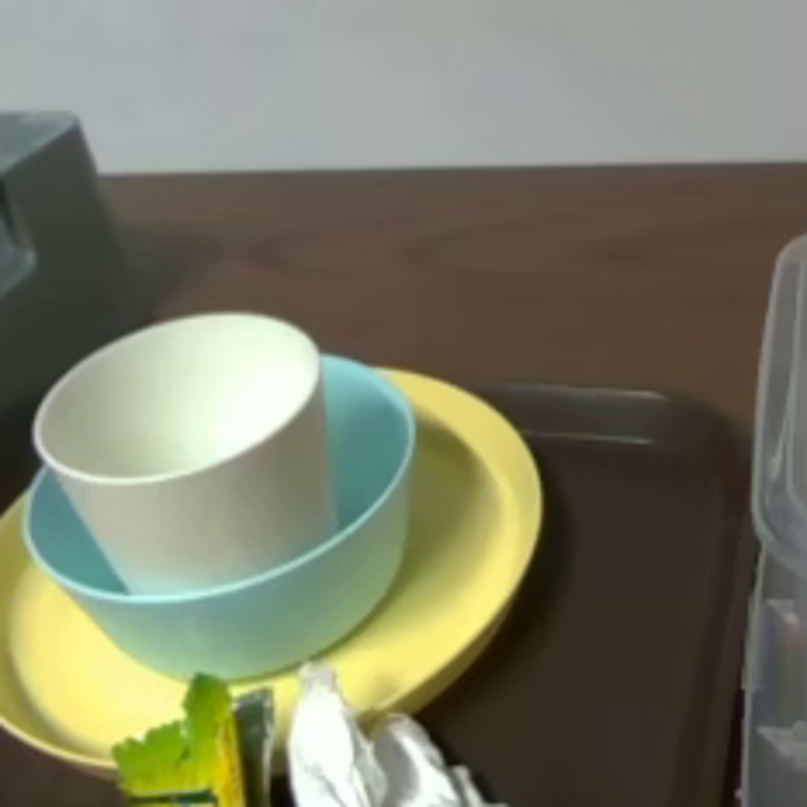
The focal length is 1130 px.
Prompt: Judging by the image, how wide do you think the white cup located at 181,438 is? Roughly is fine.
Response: 7 cm

